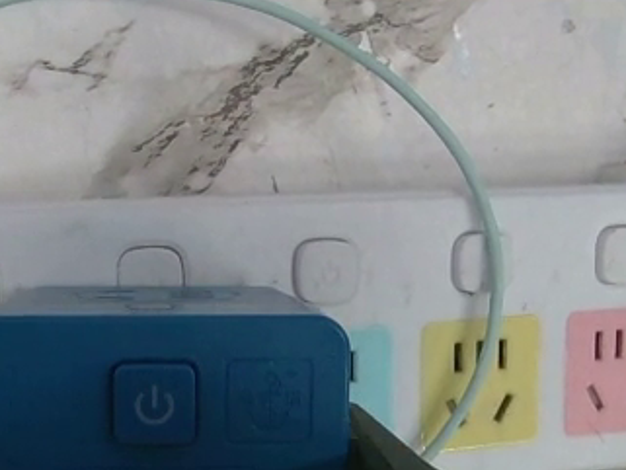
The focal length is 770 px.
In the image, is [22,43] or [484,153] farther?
[484,153]

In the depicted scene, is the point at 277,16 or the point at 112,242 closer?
the point at 112,242

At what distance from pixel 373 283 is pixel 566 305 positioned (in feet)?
0.188

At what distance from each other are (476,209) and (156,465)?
121 millimetres

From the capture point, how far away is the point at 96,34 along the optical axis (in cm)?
19.4

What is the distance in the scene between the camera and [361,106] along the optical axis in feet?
0.730

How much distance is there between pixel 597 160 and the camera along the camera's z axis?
0.254 metres

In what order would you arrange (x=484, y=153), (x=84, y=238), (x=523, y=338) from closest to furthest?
1. (x=84, y=238)
2. (x=523, y=338)
3. (x=484, y=153)

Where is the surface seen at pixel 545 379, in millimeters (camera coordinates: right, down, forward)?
(62, 39, 213)

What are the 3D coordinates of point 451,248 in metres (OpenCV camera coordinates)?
(0.034, 0.004, 0.201)

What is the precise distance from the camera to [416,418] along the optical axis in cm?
20.0

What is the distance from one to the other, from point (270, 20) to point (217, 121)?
30 mm

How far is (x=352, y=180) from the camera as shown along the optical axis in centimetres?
22.3

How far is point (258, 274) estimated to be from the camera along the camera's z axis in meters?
0.182

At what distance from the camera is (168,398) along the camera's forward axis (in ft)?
0.349

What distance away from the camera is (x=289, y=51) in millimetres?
214

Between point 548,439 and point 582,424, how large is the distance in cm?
1.1

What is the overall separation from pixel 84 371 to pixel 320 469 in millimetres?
38

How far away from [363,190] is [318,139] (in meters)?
0.020

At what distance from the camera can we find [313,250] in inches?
7.35

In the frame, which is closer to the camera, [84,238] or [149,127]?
[84,238]

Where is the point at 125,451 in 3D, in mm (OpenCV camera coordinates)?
(-27, 31, 107)

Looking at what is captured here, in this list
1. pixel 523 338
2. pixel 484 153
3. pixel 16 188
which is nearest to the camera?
pixel 16 188
